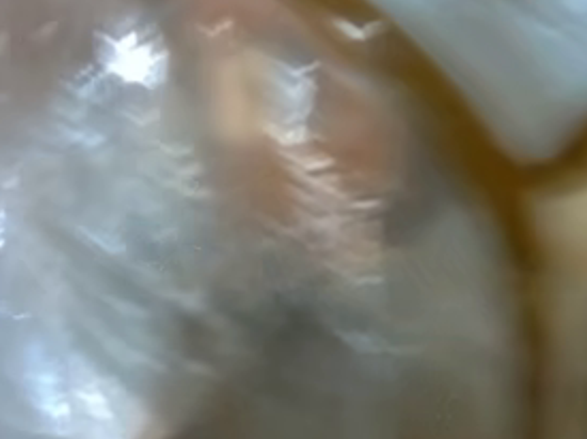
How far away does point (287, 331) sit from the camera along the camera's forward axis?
0.410 ft

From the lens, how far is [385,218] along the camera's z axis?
10.1cm

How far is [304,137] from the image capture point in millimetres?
106

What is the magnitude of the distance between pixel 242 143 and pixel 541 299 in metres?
0.055

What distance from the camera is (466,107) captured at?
8.6cm

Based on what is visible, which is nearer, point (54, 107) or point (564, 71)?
point (564, 71)

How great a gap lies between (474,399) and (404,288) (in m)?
0.020

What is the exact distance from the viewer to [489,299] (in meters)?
0.093

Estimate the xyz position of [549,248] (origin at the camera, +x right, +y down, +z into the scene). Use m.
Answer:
(0.032, 0.004, 0.084)

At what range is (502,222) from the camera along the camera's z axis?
0.288ft

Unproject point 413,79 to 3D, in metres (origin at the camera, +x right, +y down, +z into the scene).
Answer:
(0.016, -0.018, 0.090)

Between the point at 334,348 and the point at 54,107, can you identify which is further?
the point at 54,107

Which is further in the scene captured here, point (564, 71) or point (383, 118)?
point (383, 118)

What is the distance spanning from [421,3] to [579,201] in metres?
0.031

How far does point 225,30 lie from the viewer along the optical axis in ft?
0.367

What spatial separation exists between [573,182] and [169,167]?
0.258ft

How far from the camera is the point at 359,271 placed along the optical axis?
10.8cm
